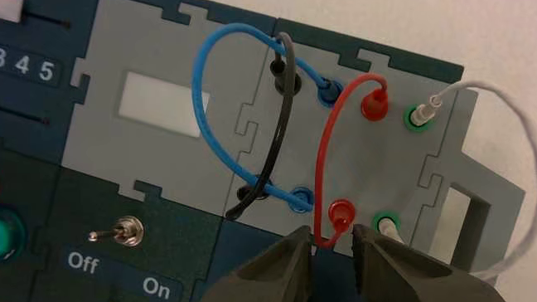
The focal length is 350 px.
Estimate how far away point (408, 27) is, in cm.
26.2
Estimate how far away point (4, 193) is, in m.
0.203
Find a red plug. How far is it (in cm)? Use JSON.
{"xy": [374, 102], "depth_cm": 17.3}
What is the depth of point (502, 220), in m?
0.178
